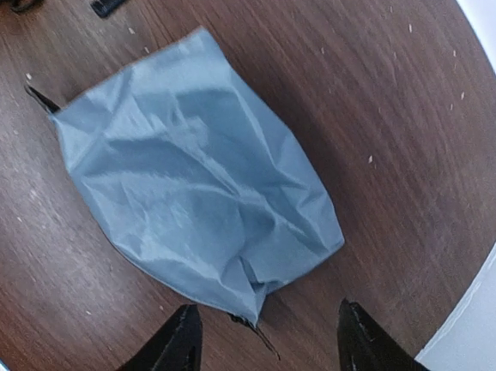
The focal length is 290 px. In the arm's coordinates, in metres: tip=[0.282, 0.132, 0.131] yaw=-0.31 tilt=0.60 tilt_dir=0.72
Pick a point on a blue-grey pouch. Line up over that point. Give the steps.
Blue-grey pouch: at (195, 180)
Going straight down, the gripper lands at: (231, 272)
Gap right in the picture: about -0.018 m
Gap up in the picture: about 0.051 m
Picture right, in the arm's axes = (cos(yaw), sin(yaw)) = (cos(-0.31), sin(-0.31)) = (0.952, -0.305)
Picture up, in the arm's axes = (-sin(yaw), cos(yaw)) = (0.305, 0.952)
Move = gap right * picture right + gap up * picture up = -0.018 * (0.952, -0.305) + 0.051 * (0.305, 0.952) = (-0.002, 0.054) m
New position = tip + move = (0.282, 0.132) + (-0.002, 0.054) = (0.280, 0.186) m
Length of the move = sqrt((-0.002)^2 + 0.054^2) = 0.054 m
Lined up before moving (within 0.02 m)? 0.054 >= 0.02, so no
